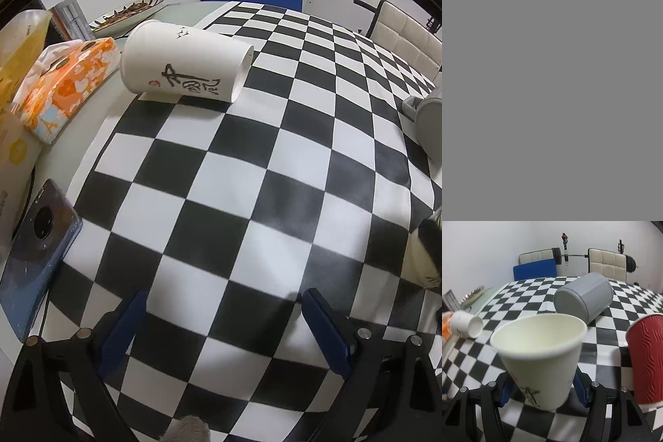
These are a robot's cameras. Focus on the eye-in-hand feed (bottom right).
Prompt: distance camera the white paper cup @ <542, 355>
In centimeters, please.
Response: It's about 5.5 cm away.

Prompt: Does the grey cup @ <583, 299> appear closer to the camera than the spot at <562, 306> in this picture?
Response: Yes

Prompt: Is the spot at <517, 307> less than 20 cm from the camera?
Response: No

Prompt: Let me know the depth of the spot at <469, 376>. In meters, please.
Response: It's roughly 0.143 m from the lens.

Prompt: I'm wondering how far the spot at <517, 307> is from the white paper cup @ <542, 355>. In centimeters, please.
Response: The distance is about 25.2 cm.

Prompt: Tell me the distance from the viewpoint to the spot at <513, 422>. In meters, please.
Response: Roughly 0.093 m.

